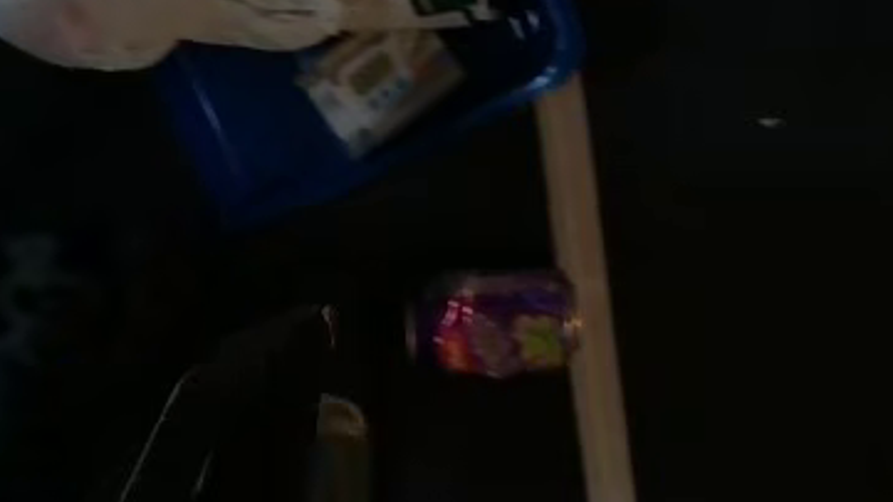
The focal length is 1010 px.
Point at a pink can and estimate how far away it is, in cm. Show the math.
Pixel: (495, 317)
Edge pixels: (407, 329), (572, 322)
Size in pixels = √((572 - 407)² + (329 - 322)²) = 165 px
Real size ≈ 9.2 cm
Distance = focal length × real size / size in pixels = 1010 × 9.2 / 165 = 56.3 cm
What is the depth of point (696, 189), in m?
0.584
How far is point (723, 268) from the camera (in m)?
0.587
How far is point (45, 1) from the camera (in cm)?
45.9
